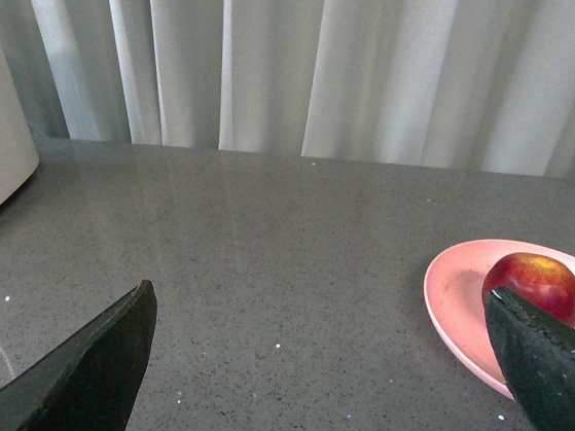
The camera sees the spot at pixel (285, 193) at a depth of 25.2 inches.
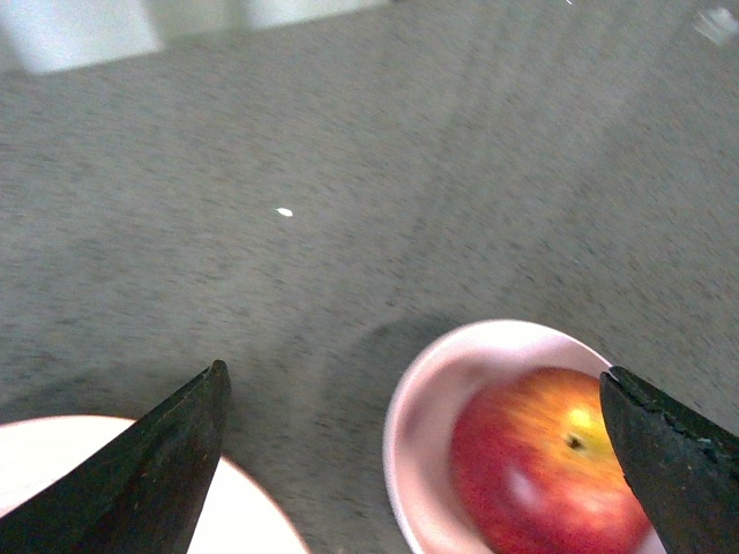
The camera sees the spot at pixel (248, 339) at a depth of 9.5 inches.
